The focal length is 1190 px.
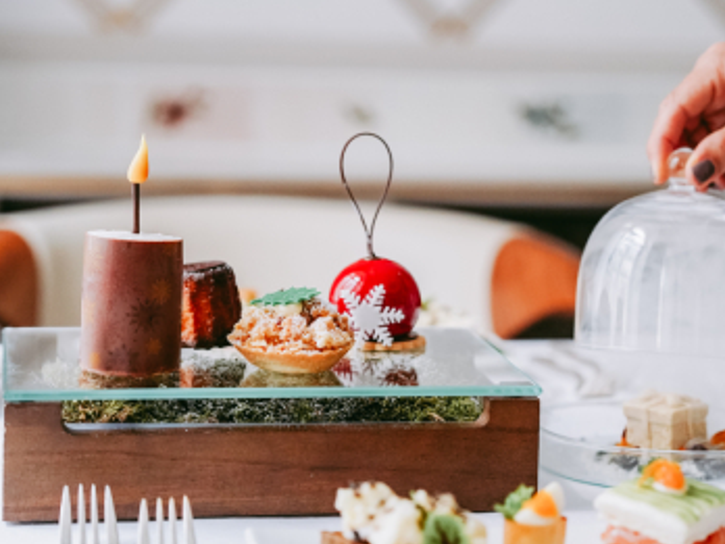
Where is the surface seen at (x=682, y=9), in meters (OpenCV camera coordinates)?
(0.73, -0.60, 2.67)

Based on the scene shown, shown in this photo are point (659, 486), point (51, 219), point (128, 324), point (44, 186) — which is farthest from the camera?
point (44, 186)

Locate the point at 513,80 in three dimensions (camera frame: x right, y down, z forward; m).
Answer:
(0.34, -0.43, 2.66)

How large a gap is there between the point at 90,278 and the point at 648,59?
2146mm

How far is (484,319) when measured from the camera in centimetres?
193

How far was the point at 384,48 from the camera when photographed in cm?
264

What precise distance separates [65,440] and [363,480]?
17cm

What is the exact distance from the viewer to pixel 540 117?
2672mm

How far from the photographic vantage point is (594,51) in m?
2.66

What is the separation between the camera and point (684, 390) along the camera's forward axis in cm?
103

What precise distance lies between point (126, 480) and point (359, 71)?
2.03 m

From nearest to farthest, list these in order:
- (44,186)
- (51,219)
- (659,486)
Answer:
(659,486), (51,219), (44,186)

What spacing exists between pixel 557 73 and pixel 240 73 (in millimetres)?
708

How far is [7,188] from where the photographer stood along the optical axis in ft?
8.17

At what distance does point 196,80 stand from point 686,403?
78.2 inches

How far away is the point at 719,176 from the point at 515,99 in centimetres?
179

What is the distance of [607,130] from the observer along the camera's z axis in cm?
267

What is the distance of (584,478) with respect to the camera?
0.75 meters

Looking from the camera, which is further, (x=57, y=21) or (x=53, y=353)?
(x=57, y=21)

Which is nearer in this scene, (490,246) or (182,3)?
(490,246)

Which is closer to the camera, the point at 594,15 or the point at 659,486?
the point at 659,486

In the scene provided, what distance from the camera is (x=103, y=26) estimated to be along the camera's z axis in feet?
8.57

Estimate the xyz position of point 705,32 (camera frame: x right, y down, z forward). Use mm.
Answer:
(785, -549, 2678)
